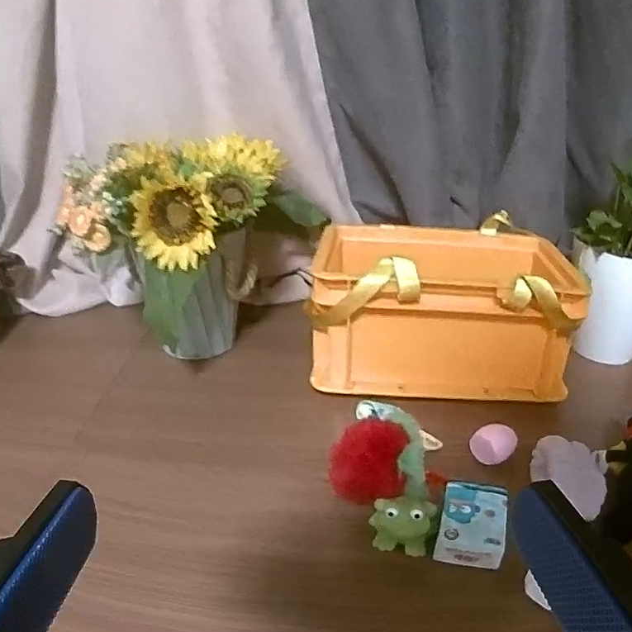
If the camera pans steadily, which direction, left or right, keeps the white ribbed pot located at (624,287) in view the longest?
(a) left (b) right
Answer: (b)
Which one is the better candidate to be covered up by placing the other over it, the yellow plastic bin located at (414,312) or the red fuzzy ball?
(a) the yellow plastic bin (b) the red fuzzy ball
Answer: (b)
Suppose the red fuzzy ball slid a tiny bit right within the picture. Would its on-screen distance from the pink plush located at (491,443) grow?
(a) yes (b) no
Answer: (b)
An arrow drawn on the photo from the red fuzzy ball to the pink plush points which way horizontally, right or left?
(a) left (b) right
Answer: (b)
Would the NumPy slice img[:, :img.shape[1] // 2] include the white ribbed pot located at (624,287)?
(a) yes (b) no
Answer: (b)
